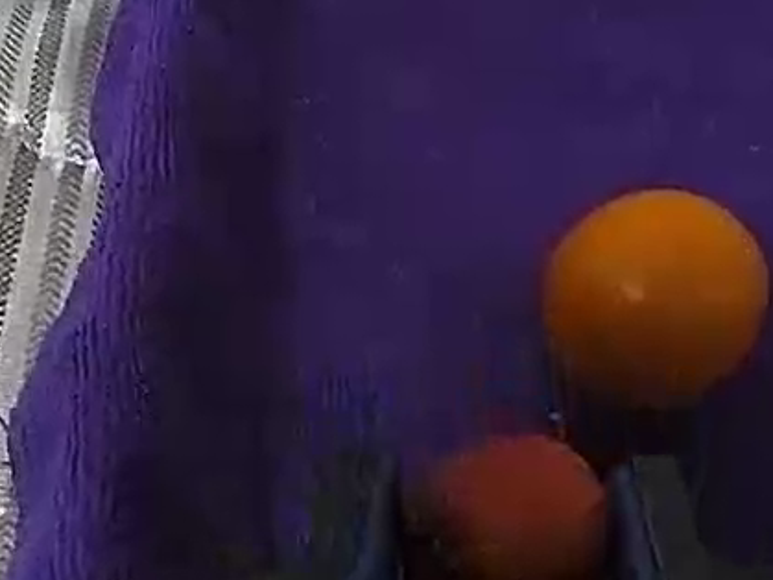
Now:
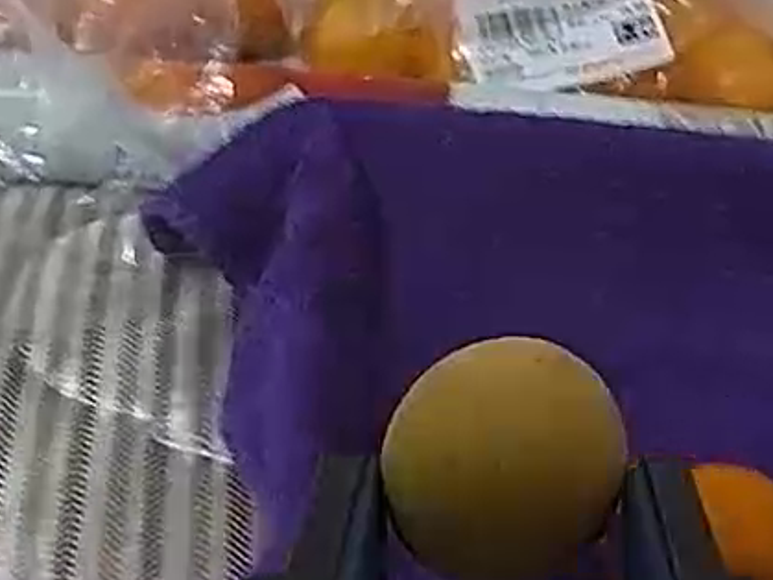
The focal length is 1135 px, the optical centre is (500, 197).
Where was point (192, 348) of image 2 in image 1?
[79, 44]
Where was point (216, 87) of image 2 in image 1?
out of view
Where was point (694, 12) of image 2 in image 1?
out of view
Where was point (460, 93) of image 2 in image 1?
out of view
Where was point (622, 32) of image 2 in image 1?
out of view
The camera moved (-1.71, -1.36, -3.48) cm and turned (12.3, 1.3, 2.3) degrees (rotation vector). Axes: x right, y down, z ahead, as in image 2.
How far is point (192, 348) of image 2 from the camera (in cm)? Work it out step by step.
In image 1: (79, 44)
Lens distortion: too large to triangulate
Estimated depth: about 23.2 cm
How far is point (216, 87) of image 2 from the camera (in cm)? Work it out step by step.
In image 1: out of view, so can't triangulate
Estimated depth: about 25.5 cm
